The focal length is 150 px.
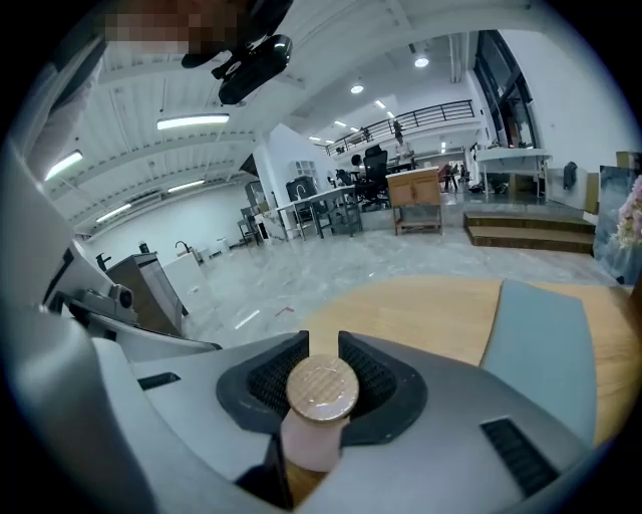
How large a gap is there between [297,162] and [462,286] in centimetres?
518.9

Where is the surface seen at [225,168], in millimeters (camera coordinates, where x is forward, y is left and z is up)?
(3937, 3136, 2921)

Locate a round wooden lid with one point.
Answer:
(323, 389)

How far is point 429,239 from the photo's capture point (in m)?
1.474

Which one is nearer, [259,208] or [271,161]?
[271,161]

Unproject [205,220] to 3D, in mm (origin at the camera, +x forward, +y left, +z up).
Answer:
(4671, 4339, 1427)

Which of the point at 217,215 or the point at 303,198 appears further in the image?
the point at 217,215

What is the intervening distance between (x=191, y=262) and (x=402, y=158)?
4.755 meters

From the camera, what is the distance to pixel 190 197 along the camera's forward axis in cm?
420.1

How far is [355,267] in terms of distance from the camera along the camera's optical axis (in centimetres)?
138.6

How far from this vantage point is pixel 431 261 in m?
1.093

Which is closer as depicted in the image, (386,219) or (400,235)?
(400,235)

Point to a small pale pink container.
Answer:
[312, 441]

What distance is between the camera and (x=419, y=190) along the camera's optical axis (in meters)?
1.435

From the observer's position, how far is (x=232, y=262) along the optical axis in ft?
10.643

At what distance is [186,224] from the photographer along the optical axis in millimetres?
4252

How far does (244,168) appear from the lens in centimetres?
443.9

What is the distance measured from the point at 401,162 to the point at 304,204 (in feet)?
8.248

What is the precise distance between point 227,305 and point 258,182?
456.7cm
